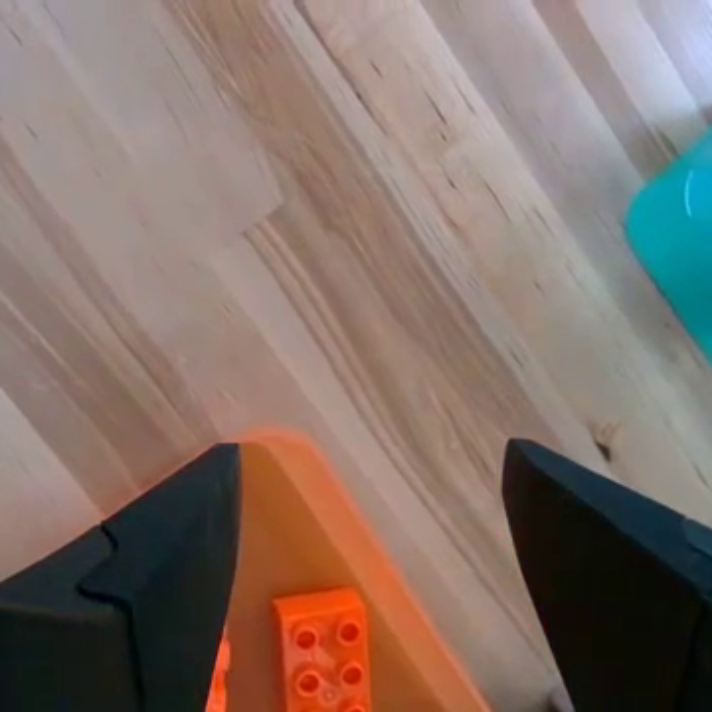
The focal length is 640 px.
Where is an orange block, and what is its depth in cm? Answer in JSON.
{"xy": [321, 620], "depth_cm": 23.5}
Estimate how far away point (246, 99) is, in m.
0.250
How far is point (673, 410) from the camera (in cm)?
28.8
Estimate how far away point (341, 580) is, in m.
0.256
